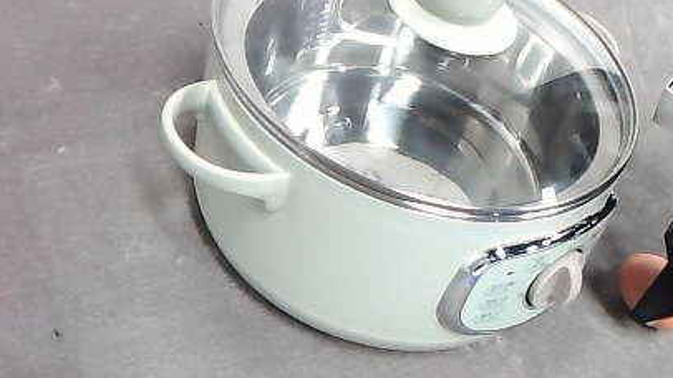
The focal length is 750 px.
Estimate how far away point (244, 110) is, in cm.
35.4
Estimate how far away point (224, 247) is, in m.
0.424
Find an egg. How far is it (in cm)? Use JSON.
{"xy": [642, 269], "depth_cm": 51.0}
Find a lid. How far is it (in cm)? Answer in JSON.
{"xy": [413, 111], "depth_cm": 52.5}
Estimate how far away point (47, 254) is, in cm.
43.0
